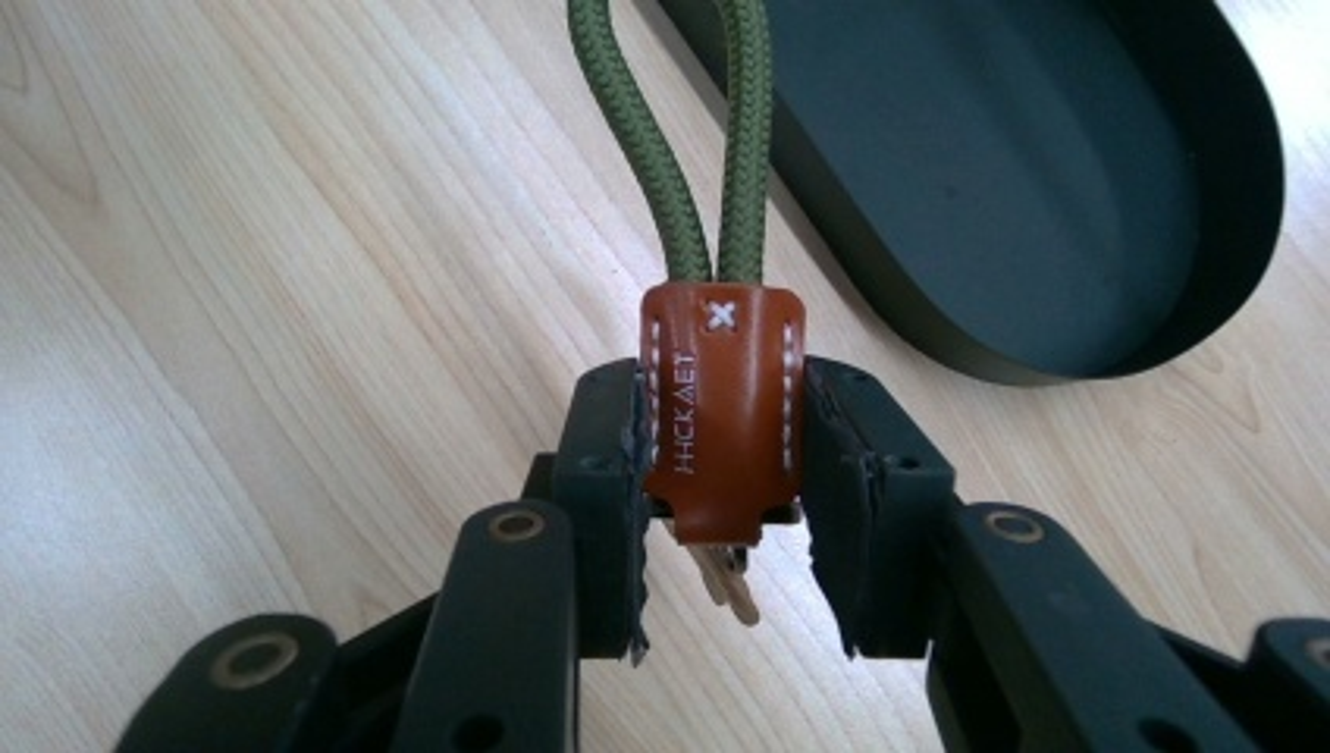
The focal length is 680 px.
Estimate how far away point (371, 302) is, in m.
0.209
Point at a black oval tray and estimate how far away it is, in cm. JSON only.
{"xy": [1027, 158], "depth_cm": 24.7}
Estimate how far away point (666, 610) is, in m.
0.210
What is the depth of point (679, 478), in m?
0.093
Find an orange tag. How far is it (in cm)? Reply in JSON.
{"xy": [723, 327], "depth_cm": 9.2}
